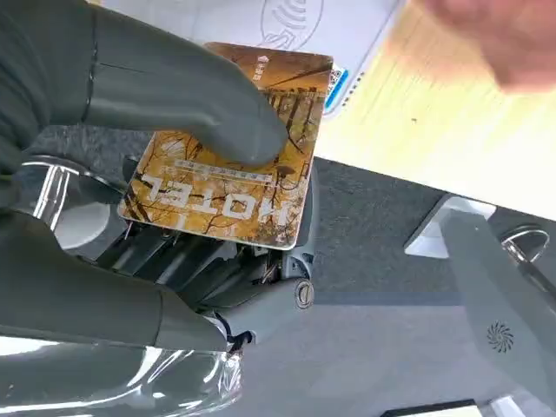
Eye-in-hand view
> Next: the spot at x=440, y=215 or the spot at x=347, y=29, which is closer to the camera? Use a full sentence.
Looking at the spot at x=440, y=215 and the spot at x=347, y=29, what sits nearer the lens is the spot at x=347, y=29.
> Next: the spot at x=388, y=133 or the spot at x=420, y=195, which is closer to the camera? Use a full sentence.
Looking at the spot at x=388, y=133 and the spot at x=420, y=195, what sits nearer the lens is the spot at x=388, y=133.
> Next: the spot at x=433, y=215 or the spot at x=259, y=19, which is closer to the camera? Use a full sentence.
Looking at the spot at x=433, y=215 and the spot at x=259, y=19, what sits nearer the lens is the spot at x=259, y=19.
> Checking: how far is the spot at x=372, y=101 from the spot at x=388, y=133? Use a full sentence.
The vector from the spot at x=372, y=101 to the spot at x=388, y=133 has a length of 0.030 m.
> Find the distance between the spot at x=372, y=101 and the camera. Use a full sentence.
The depth of the spot at x=372, y=101 is 0.236 m.
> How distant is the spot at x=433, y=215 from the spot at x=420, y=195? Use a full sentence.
Going straight from the spot at x=420, y=195 to the spot at x=433, y=215 covers 0.106 m.
